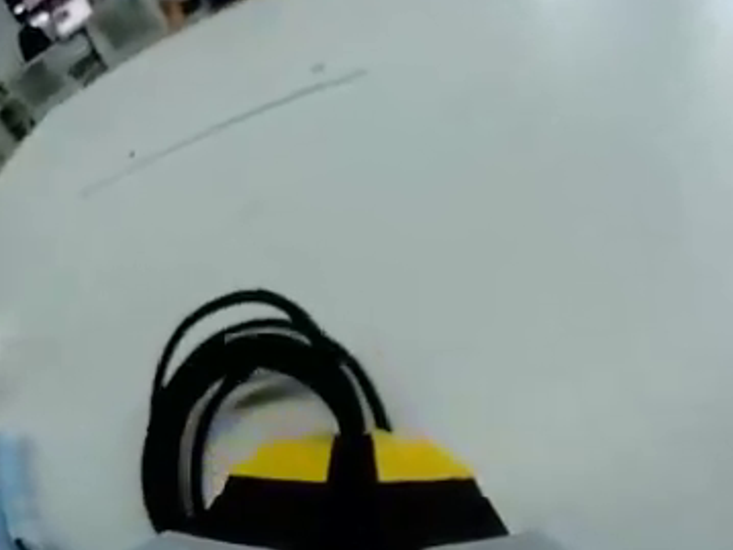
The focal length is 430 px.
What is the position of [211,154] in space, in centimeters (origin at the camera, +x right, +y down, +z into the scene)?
(-11.9, -9.2, 30.9)

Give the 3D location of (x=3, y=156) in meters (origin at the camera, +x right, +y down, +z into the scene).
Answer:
(-2.756, -0.848, 2.342)

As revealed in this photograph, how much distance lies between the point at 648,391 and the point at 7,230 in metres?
0.601

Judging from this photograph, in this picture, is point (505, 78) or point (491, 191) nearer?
point (491, 191)

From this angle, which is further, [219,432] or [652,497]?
[219,432]

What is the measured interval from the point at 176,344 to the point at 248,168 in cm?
13.6

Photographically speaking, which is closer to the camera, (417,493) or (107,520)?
(417,493)

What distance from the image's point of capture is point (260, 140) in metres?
0.297

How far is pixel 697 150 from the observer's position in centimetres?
17.1

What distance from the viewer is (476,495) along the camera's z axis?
0.079 meters

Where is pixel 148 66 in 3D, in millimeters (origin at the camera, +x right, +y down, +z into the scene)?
(-381, -361, 626)

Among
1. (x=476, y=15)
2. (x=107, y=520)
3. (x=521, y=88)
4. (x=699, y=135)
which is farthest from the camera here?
(x=476, y=15)

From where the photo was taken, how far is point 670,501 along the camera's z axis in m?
0.095

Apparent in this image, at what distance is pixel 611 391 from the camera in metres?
0.125

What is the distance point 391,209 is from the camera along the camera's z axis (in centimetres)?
20.9

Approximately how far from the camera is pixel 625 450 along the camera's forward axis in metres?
0.111

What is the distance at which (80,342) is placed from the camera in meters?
0.217

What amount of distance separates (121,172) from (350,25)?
0.925 feet

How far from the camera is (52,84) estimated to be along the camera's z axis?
2121mm

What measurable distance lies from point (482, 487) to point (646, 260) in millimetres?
108

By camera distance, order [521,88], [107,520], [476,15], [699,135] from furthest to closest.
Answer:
[476,15] > [521,88] > [699,135] > [107,520]

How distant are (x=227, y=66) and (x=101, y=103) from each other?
0.319 meters

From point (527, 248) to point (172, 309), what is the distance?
0.175 metres
